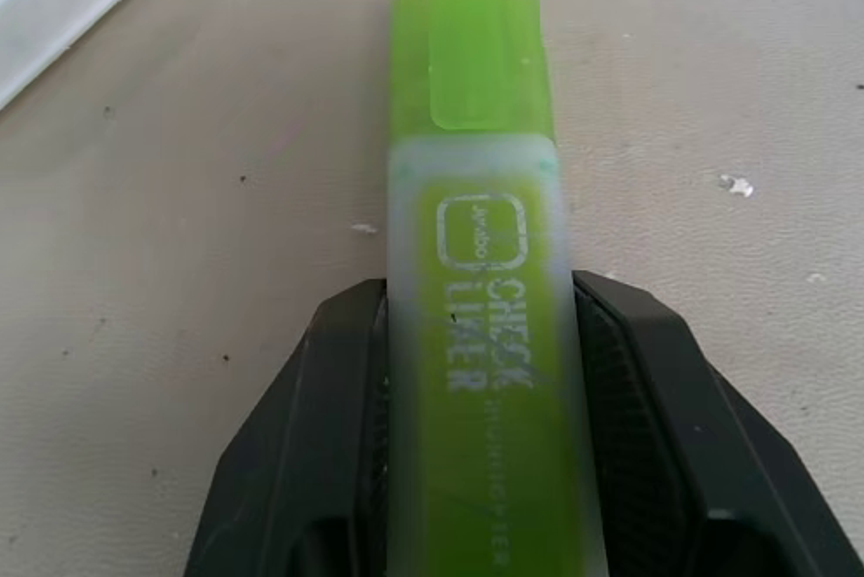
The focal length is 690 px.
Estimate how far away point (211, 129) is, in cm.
12.2
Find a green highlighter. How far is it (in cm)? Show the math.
Position in the image: (481, 330)
Opposite edges: (391, 318), (573, 313)
Size in pixels = √((573 - 391)² + (318 - 313)²) = 182 px
Physical size ≈ 2.3 cm
Depth = focal length × physical size / size in pixels = 690 × 2.3 / 182 = 8.7 cm
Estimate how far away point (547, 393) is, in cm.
8.0
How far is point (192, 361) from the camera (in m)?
0.102
